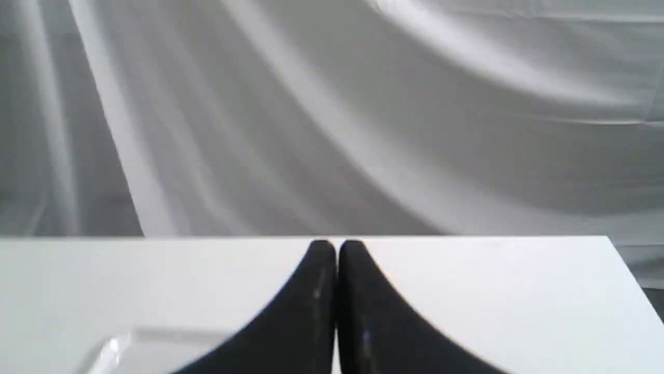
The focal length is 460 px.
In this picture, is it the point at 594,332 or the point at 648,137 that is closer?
the point at 594,332

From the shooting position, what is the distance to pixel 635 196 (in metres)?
1.269

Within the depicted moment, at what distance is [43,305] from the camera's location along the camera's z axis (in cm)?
57.5

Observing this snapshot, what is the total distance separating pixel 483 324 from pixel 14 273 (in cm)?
60.9

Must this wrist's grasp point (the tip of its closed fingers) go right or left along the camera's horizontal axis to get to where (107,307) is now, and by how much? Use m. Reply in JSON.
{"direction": "left", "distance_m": 0.279}

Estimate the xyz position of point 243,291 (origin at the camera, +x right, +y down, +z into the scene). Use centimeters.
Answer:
(-11.5, 14.8, 59.7)

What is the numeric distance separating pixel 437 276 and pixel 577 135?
2.527ft

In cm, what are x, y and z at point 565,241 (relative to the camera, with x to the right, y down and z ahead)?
(33.7, 9.5, 67.6)

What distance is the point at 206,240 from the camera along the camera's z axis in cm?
68.5

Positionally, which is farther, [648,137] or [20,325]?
[648,137]

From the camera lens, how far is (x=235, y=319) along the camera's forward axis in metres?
0.559

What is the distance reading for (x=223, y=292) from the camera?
59.7 cm

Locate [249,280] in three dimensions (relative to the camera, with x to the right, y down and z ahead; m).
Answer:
(-0.110, 0.138, 0.613)

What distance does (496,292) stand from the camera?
59.2cm

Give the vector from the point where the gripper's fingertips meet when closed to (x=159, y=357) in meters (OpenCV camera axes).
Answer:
(-0.193, 0.173, 0.393)

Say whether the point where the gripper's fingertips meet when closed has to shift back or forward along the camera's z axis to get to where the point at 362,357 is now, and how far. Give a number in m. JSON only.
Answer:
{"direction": "back", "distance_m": 0.055}

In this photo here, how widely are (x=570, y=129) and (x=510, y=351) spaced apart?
0.821 m

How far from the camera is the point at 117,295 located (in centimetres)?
59.0

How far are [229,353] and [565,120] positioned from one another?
49.14 inches

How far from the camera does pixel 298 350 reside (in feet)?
0.218

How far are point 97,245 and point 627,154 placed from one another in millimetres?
1234

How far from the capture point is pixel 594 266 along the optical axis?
631mm

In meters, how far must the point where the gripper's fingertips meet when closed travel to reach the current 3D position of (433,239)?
0.584

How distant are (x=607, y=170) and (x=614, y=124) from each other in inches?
5.23
